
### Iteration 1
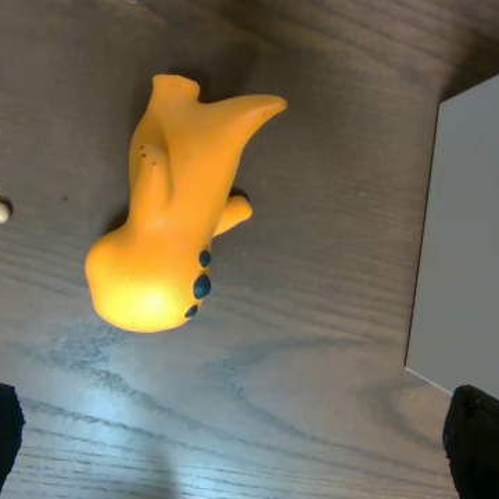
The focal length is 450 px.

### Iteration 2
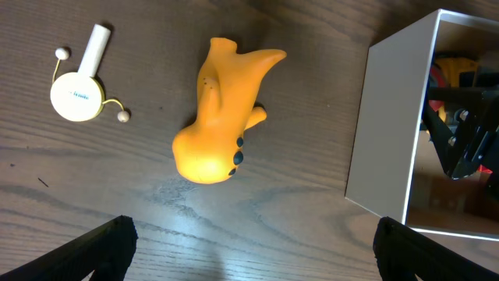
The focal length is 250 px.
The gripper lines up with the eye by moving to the left.
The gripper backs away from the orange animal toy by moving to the right.
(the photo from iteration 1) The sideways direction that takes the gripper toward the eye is left.
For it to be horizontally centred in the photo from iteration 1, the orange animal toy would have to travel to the right.
